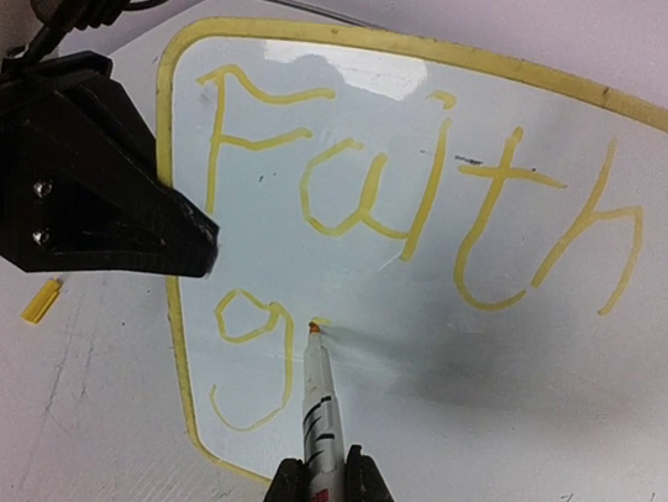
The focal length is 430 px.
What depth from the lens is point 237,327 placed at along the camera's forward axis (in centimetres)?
16.1

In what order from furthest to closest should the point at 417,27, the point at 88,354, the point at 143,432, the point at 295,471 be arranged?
the point at 417,27, the point at 88,354, the point at 143,432, the point at 295,471

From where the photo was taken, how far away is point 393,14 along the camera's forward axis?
0.514m

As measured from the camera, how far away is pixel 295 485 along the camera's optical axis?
0.074 meters

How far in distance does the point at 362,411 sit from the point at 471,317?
0.208ft

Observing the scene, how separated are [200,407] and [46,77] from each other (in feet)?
0.541

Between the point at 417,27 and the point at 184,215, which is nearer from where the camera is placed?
the point at 184,215

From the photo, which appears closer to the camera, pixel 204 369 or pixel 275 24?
pixel 275 24

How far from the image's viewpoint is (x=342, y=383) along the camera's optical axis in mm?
160

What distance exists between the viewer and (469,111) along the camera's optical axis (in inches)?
4.09

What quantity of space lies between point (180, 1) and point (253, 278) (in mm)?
622

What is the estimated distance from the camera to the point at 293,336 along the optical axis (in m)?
0.156

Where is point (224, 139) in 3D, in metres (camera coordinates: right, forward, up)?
(-0.034, 0.126, 0.035)

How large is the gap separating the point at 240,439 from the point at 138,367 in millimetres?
108

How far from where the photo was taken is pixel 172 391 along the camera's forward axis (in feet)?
0.830

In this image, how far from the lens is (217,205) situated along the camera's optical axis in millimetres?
138

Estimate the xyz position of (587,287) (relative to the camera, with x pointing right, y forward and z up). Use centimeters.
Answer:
(7.8, 11.6, -1.1)

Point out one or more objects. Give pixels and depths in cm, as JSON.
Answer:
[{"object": "silver marker", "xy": [319, 411], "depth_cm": 10.6}, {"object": "whiteboard", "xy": [457, 336], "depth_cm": 13.7}]
